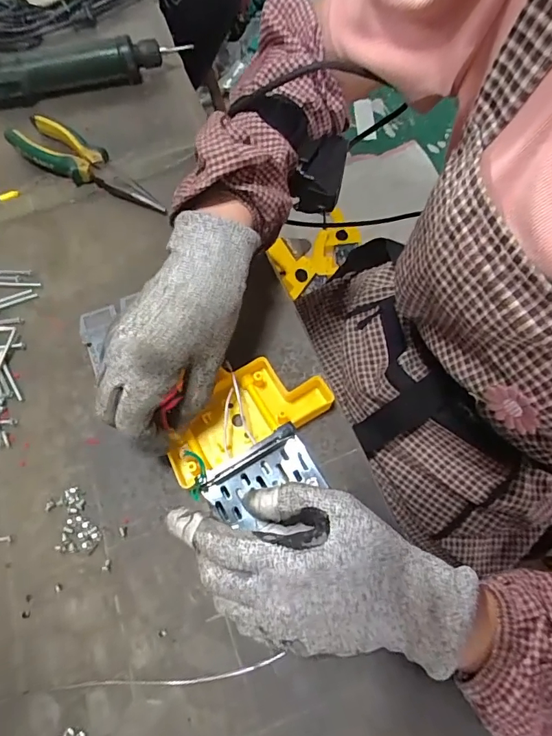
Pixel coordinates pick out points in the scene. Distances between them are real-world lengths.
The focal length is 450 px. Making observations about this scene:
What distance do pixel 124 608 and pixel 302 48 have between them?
41.7 cm

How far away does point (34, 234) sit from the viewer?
0.432 meters

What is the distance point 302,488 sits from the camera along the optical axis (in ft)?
0.897

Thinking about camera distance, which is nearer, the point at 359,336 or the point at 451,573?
the point at 451,573

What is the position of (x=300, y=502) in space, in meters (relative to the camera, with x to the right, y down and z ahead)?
(0.015, 0.081, 0.269)

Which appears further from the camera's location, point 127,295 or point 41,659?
point 127,295

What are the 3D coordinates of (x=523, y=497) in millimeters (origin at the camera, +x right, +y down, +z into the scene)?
(249, 131, 451)

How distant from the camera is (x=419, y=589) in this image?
0.251 meters

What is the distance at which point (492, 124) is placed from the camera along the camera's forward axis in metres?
0.260

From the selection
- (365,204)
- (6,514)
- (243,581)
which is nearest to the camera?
(243,581)

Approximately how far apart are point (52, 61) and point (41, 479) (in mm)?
456

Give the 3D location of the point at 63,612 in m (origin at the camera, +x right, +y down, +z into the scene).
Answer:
(-0.142, 0.163, 0.299)

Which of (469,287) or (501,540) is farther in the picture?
(501,540)

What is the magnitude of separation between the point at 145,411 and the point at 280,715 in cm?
20.2

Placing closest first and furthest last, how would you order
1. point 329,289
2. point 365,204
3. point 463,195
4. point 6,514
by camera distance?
point 463,195 < point 6,514 < point 329,289 < point 365,204

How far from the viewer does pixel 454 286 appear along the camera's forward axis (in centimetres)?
30.3

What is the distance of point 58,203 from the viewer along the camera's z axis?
449 mm

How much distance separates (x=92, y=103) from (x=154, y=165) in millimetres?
134

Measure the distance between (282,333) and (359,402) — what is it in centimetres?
16.3

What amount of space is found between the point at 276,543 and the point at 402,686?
131 mm

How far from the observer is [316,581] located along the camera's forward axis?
9.25 inches

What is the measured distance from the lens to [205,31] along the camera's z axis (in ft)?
3.305

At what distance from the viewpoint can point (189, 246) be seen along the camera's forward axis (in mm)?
295
